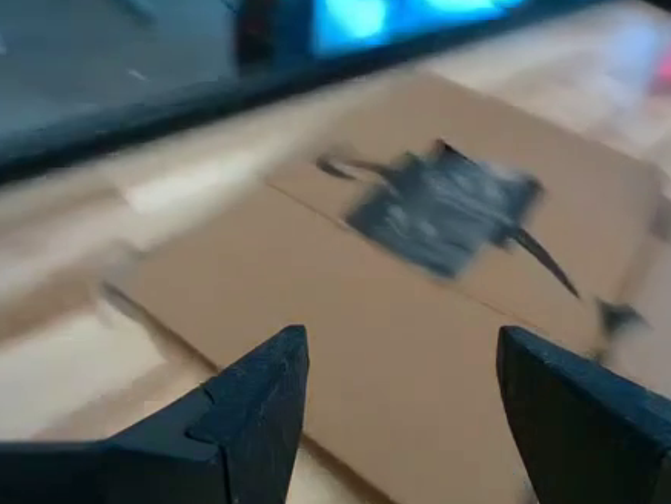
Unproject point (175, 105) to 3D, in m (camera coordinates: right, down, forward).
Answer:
(-0.106, -0.097, 0.334)

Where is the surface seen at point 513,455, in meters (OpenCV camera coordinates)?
(0.067, 0.077, 0.183)

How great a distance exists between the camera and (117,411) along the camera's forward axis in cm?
19.9

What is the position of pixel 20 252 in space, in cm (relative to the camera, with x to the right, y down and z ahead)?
(-15.6, 0.0, 24.8)

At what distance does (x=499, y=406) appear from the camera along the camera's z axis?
19.7 centimetres

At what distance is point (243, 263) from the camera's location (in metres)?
0.25

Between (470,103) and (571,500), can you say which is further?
(470,103)

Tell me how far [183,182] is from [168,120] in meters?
0.06

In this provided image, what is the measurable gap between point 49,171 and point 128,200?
0.05 m

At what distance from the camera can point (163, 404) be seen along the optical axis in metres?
0.20

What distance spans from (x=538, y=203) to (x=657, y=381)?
0.387 feet

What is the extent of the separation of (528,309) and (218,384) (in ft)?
0.63

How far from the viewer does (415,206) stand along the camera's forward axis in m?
0.28

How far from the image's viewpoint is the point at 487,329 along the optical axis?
0.22m

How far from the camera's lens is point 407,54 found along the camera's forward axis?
1.479 feet

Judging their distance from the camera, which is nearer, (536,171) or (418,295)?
(418,295)

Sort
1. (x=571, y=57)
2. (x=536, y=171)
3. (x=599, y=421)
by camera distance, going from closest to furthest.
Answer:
1. (x=599, y=421)
2. (x=536, y=171)
3. (x=571, y=57)

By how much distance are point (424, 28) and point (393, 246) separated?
0.31m

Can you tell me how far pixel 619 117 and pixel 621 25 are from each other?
0.793 feet

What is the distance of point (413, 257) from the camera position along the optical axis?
0.26 meters

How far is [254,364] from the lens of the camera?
0.08m

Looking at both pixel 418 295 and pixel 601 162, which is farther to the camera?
pixel 601 162

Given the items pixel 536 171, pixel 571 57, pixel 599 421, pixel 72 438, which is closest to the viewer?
pixel 599 421
